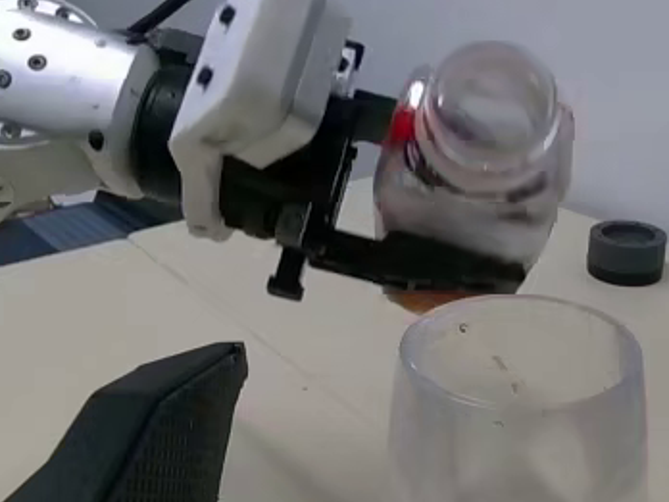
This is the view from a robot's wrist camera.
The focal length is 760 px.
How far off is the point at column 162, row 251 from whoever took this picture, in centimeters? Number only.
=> 70.8
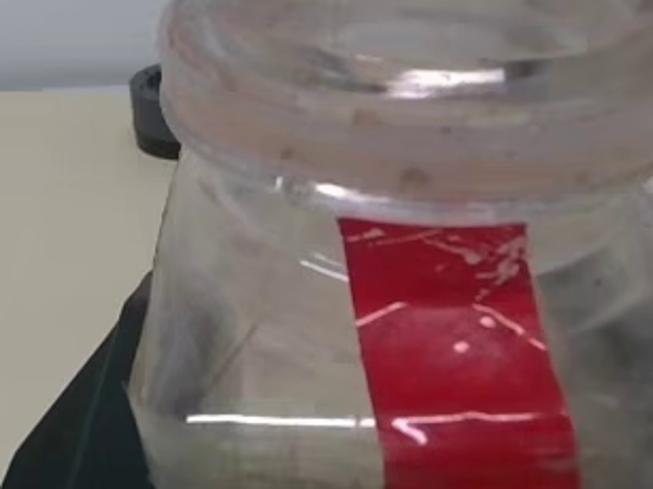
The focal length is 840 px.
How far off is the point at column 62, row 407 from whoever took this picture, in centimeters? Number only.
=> 7.3
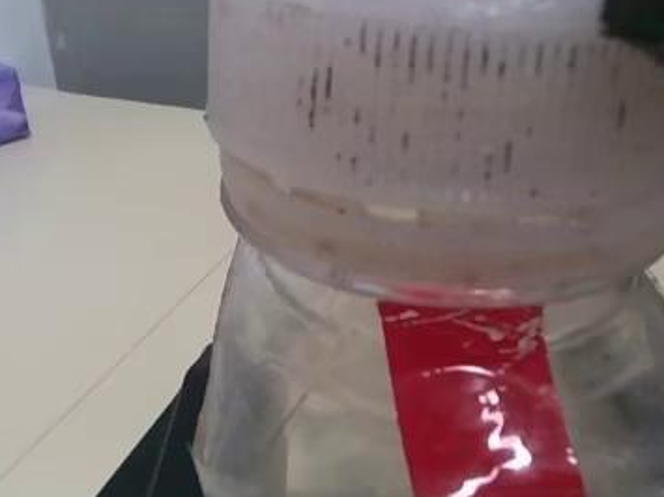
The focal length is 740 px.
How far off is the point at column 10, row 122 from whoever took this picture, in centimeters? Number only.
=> 64.2
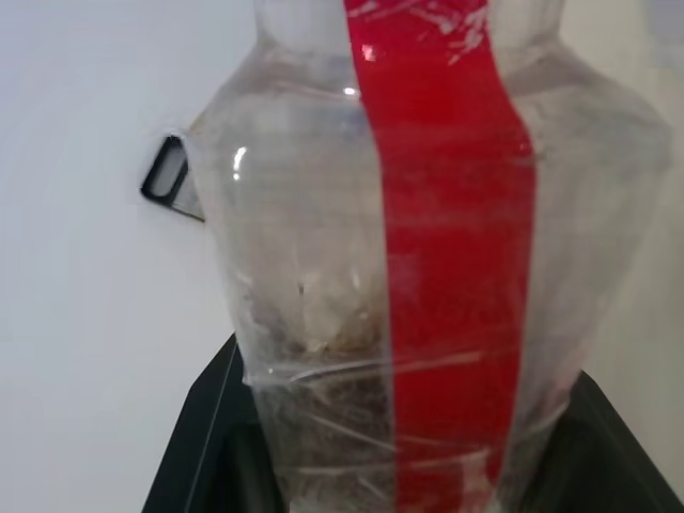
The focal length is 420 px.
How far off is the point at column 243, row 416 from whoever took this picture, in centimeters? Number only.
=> 6.5
